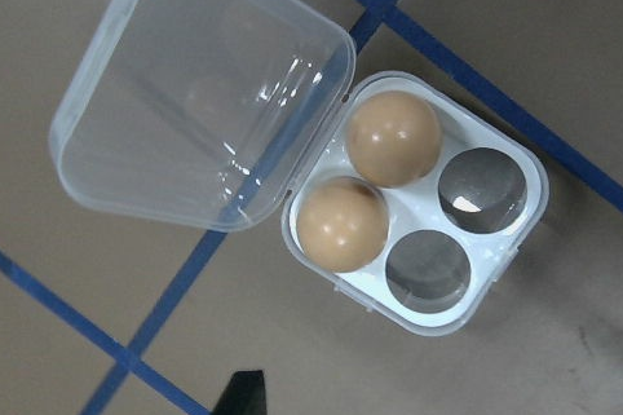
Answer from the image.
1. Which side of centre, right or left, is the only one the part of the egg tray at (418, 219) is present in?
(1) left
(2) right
2
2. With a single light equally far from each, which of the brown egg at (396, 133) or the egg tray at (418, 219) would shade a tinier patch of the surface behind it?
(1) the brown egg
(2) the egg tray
1
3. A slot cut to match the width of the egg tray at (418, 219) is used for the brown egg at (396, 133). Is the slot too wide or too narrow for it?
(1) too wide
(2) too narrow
1
